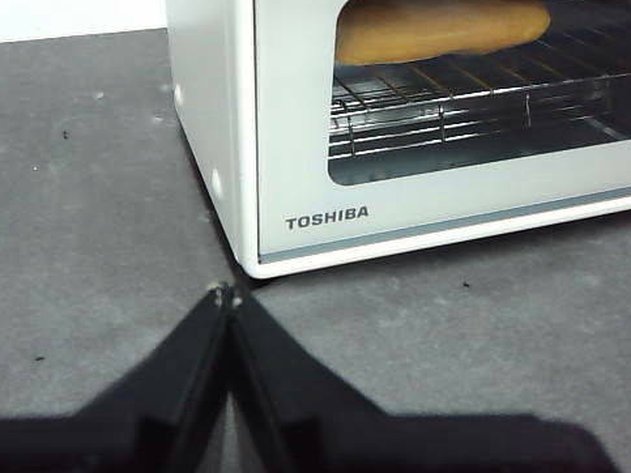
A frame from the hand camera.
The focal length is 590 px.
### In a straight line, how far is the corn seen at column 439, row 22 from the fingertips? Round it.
27 cm away.

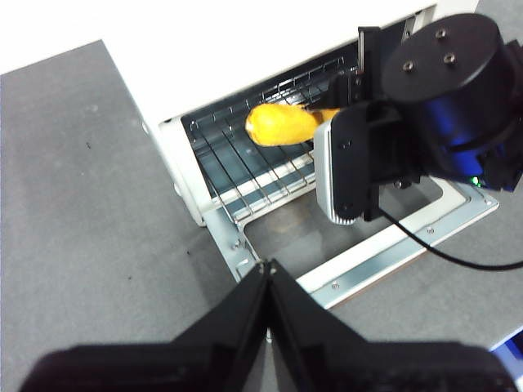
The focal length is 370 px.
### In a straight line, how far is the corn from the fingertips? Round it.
21 cm away.

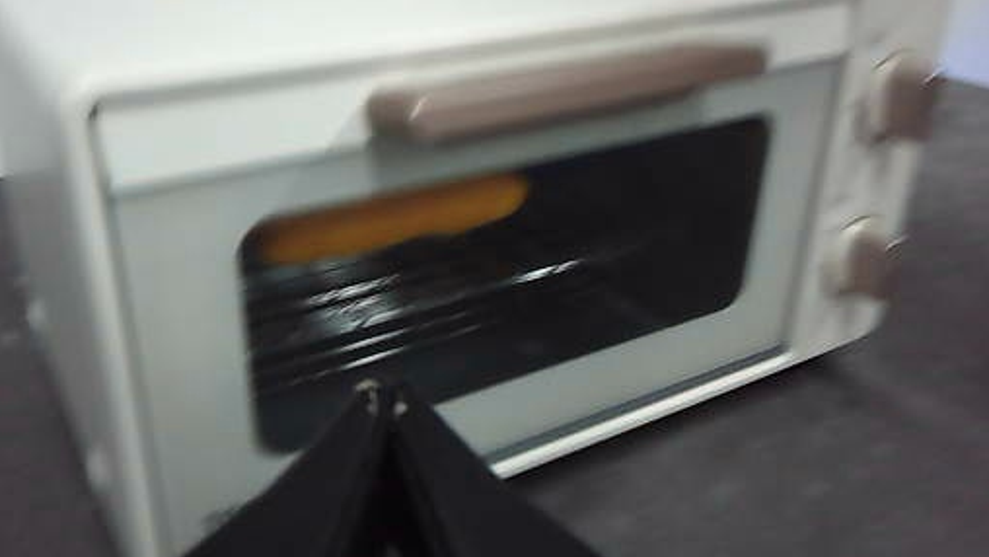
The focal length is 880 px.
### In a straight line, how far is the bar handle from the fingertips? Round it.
15 cm away.

